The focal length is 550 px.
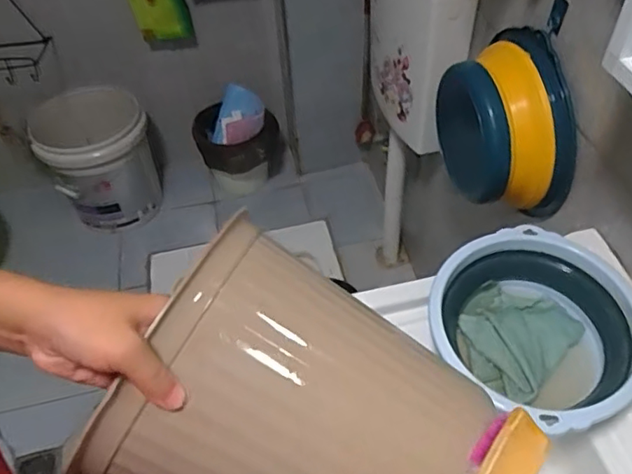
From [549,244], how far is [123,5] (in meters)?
1.352

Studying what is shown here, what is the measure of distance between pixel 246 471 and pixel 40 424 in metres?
1.292

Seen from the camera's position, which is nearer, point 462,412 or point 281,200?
point 462,412

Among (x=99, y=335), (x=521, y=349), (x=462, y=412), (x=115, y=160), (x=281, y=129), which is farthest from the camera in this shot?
(x=281, y=129)

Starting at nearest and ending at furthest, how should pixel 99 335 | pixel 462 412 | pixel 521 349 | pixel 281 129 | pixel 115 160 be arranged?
1. pixel 99 335
2. pixel 462 412
3. pixel 521 349
4. pixel 115 160
5. pixel 281 129

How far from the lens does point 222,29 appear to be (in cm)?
164.0

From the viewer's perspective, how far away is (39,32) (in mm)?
1579

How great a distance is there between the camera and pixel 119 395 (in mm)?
371

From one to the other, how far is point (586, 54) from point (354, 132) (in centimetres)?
123.2

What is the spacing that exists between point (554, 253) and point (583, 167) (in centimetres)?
20.5

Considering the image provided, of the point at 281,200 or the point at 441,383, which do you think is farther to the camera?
the point at 281,200

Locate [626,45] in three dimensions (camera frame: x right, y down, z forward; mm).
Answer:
(267, -164, 447)

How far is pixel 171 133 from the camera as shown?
1.842 meters

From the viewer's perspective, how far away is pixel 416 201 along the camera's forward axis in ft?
5.141

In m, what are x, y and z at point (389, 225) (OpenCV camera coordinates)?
(0.224, -0.036, 1.657)

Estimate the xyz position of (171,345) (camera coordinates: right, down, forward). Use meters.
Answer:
(-0.093, 0.070, 0.375)

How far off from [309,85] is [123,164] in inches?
24.72

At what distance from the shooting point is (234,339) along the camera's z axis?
39.1cm

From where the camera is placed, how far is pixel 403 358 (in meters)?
0.444

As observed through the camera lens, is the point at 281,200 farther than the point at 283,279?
Yes

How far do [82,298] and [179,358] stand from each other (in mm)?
71

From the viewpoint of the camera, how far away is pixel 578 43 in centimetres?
69.7

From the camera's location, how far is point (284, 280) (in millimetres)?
435
